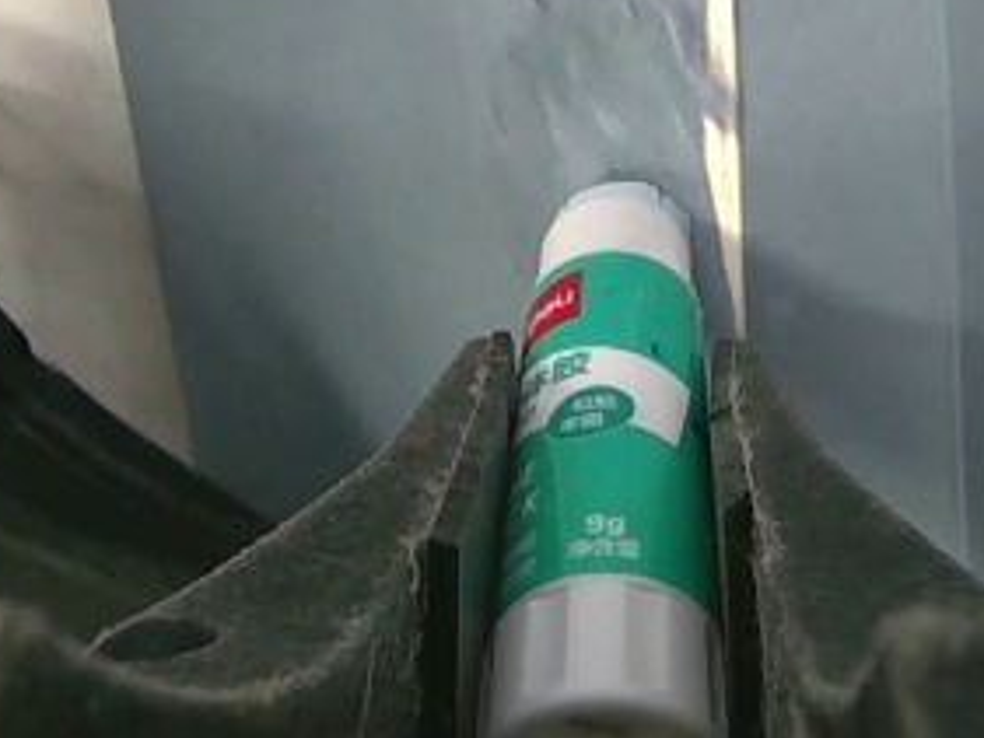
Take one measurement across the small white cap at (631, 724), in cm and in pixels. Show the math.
True span: about 1.7 cm
Endpoints: (484, 724), (723, 724)
Span in the image = 723 - 484 = 239 px
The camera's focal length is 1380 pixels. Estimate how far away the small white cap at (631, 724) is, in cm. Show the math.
Depth = focal length * true span / span in the image = 1380 * 1.7 / 239 = 9.8 cm
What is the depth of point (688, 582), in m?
0.11
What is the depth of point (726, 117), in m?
0.16
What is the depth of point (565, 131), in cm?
16.6
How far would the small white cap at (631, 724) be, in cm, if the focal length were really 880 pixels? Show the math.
Depth = focal length * true span / span in the image = 880 * 1.7 / 239 = 6.3 cm
